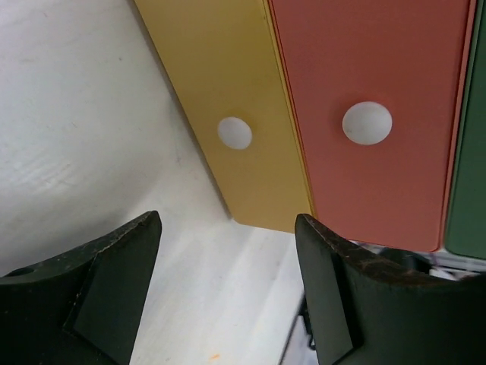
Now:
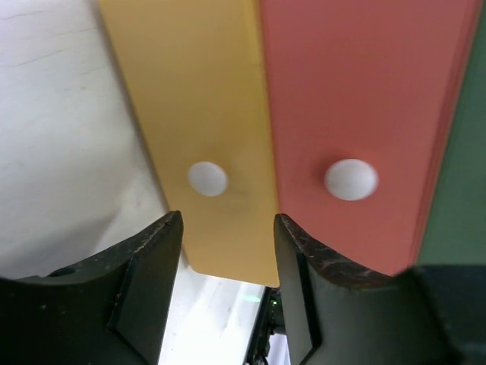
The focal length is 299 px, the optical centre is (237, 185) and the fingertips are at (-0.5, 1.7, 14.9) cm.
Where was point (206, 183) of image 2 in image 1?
[234, 138]
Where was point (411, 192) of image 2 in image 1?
[432, 132]
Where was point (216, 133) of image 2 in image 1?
[236, 89]
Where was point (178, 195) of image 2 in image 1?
[212, 149]
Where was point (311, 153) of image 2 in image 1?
[326, 100]
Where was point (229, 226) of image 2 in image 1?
[261, 177]
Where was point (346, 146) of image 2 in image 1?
[359, 90]
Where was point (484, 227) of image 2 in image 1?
out of view
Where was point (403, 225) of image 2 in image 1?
[429, 167]
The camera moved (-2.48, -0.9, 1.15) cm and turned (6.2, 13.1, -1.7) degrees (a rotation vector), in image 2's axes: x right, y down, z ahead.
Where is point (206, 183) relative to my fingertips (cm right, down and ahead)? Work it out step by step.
Match in image 1: (234, 138)
Lens distortion: small
With the camera's turn undone = (234, 138) rotated by (-6.2, -13.1, 1.7) degrees = (166, 169)
Disparity in x = 166 - 206 = -40 px
Pixels from centre = 166 - 237 = -71 px
Depth = (focal length * move right - pixels from centre * move ahead) / disparity = (299 * (-2.48) - (-71) * 1.15) / (-40) = (-741.52 - (-81.65)) / (-40) = -659.87 / (-40) = 16.5 cm
Right of the camera = (x - centre x) * depth / focal length = (206 - 237) * 16.5 / 299 = -1.7 cm
Down from the camera = (y - centre y) * depth / focal length = (183 - 185) * 16.5 / 299 = -0.1 cm
From the fingertips = (right, down, depth) - fingertips = (-1.7, -0.1, 16.5) - (-0.5, 1.7, 14.9) = (-1.2, -1.8, 1.6) cm
Between the fingers? no
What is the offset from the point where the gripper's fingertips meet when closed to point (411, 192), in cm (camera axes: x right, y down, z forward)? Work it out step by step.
Match in image 1: (432, 132)
Lens distortion: small
With the camera's turn undone = (432, 132) rotated by (-6.2, -13.1, 1.7) degrees = (345, 173)
Disparity in x = 345 - 411 = -66 px
Pixels from centre = 345 - 237 = 108 px
Depth = (focal length * move right - pixels from centre * move ahead) / disparity = (299 * (-2.48) - 108 * 1.15) / (-66) = (-741.52 - 124.2) / (-66) = -865.72 / (-66) = 13.1 cm
Right of the camera = (x - centre x) * depth / focal length = (411 - 237) * 13.1 / 299 = 7.6 cm
Down from the camera = (y - centre y) * depth / focal length = (192 - 185) * 13.1 / 299 = 0.3 cm
From the fingertips = (right, down, depth) - fingertips = (7.6, 0.3, 13.1) - (-0.5, 1.7, 14.9) = (8.1, -1.4, -1.8) cm
Between the fingers? no
